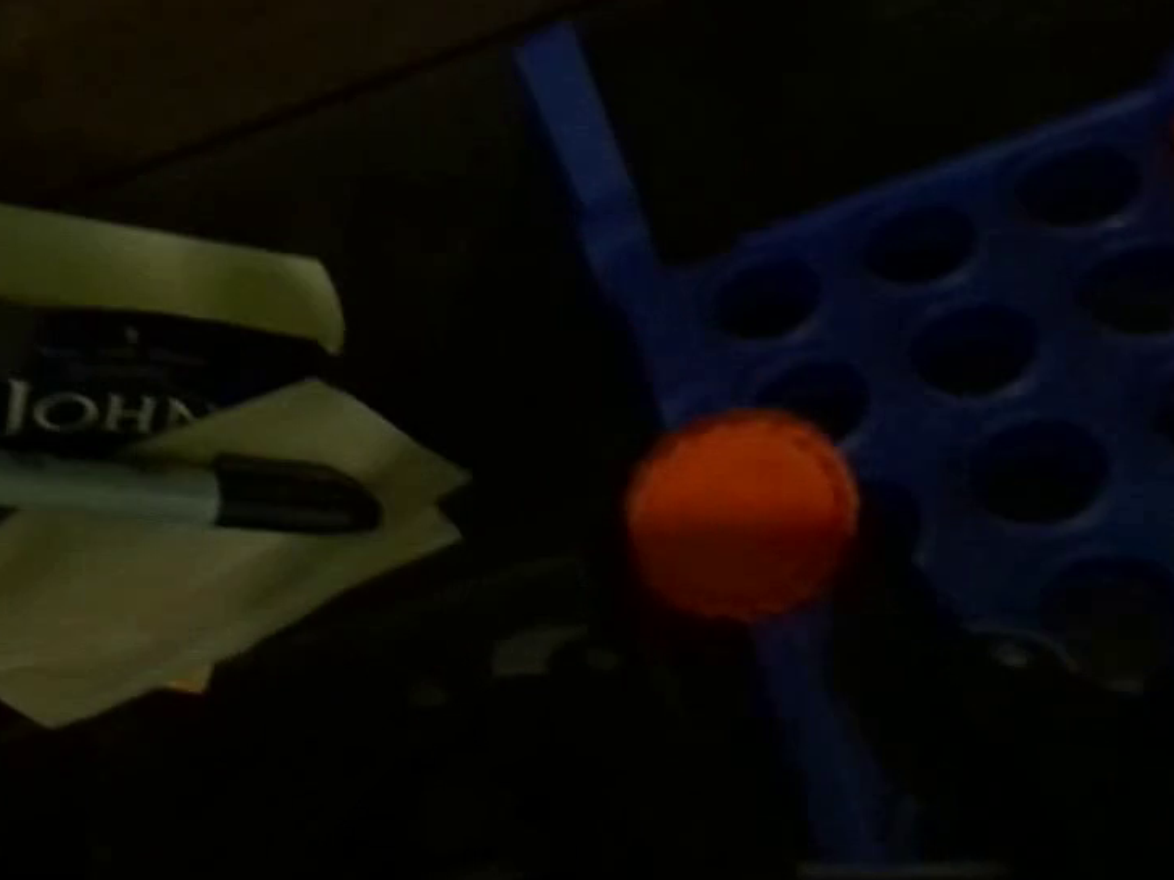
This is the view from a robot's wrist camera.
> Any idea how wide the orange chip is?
3 centimeters
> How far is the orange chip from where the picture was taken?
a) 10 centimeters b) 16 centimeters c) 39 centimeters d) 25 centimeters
b) 16 centimeters
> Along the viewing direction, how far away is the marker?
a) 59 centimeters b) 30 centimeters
b) 30 centimeters
